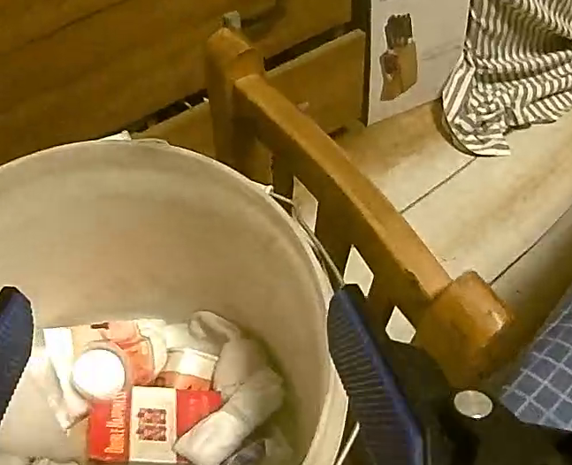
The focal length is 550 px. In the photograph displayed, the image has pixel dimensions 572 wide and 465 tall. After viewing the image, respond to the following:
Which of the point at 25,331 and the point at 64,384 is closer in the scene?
the point at 25,331

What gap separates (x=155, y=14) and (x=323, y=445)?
0.532 metres

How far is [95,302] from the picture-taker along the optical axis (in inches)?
14.59

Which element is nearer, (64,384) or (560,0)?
(64,384)

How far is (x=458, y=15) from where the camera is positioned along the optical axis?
84.9 cm

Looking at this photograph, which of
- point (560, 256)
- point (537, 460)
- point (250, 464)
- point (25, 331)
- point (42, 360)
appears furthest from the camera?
point (560, 256)

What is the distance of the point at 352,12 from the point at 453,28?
20.6cm

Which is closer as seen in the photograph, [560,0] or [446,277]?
[446,277]

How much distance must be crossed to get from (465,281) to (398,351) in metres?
0.131

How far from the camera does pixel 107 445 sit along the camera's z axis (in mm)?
305

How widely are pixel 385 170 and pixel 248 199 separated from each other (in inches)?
27.17

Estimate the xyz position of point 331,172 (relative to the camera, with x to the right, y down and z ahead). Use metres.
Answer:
(0.024, -0.030, 0.280)

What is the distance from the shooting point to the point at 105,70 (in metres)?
0.594

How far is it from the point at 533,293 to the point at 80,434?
704mm

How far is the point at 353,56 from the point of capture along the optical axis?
813 mm

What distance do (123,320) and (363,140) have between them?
0.666m

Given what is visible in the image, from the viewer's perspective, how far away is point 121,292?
0.373 meters

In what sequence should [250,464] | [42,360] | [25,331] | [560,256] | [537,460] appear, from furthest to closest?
[560,256]
[42,360]
[250,464]
[25,331]
[537,460]

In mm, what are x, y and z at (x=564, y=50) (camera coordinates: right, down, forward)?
(600, -347, 991)

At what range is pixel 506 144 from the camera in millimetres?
935

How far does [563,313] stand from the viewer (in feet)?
0.892

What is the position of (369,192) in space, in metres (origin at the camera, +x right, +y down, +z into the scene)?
(0.042, -0.019, 0.272)

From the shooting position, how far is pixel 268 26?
2.291ft
